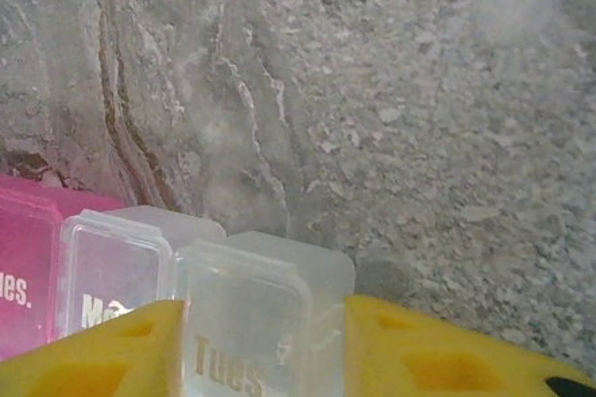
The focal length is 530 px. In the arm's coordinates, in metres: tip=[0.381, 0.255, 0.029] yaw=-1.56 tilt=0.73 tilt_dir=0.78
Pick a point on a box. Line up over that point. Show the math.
Box: at (263, 296)
Where the gripper would land: (266, 324)
Offset right in the picture: about 0.003 m
Offset up in the picture: about 0.007 m
Picture right, in the arm's axes = (cos(yaw), sin(yaw)) = (cos(-1.56), sin(-1.56)) = (0.011, -1.000)
Picture up, in the arm's axes = (-sin(yaw), cos(yaw)) = (1.000, 0.011)
Move = offset right * picture right + offset up * picture up = 0.003 * (0.011, -1.000) + 0.007 * (1.000, 0.011) = (0.007, -0.003) m
New position = tip + move = (0.381, 0.255) + (0.007, -0.003) = (0.388, 0.252) m
Length of the move = sqrt(0.007^2 + (-0.003)^2) = 0.008 m
Already lined up (within 0.02 m)? 0.008 < 0.02, so yes
